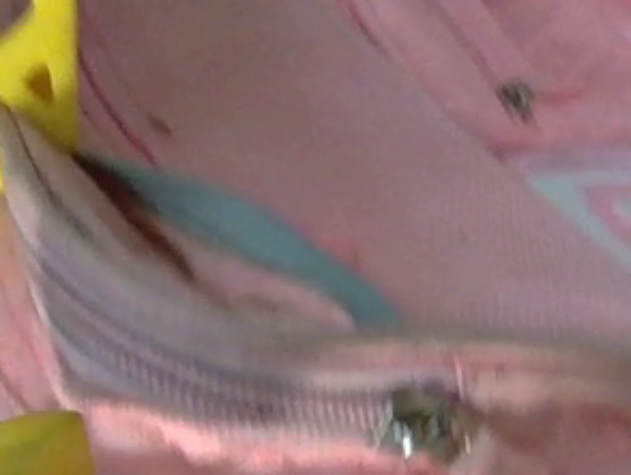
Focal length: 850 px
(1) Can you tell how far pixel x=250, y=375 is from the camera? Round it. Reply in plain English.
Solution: Roughly 12 cm from the viewpoint.
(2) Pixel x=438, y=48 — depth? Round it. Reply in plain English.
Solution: About 30 cm from the camera.
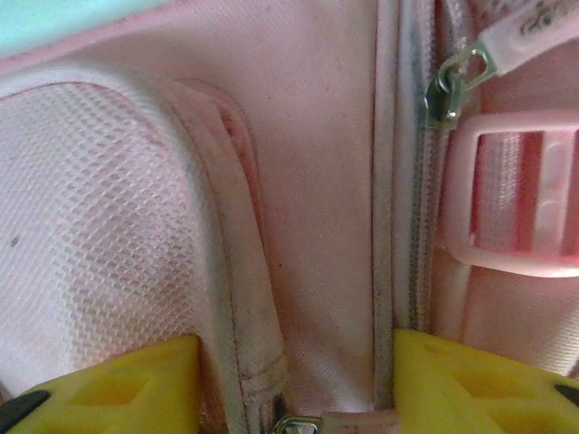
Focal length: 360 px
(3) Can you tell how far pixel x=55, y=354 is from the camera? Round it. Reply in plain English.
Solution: Roughly 9 cm from the viewpoint.
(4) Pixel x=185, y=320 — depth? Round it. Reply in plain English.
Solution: About 8 cm from the camera.
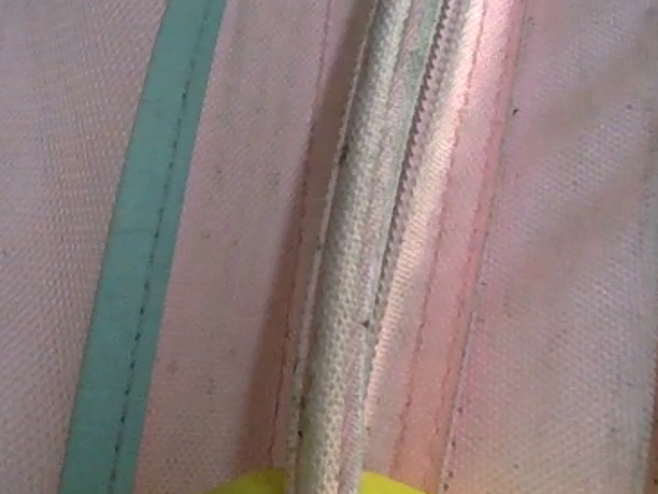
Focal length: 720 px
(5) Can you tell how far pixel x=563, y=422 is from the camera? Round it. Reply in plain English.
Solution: Roughly 10 cm from the viewpoint.
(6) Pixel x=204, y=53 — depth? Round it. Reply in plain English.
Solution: About 14 cm from the camera.
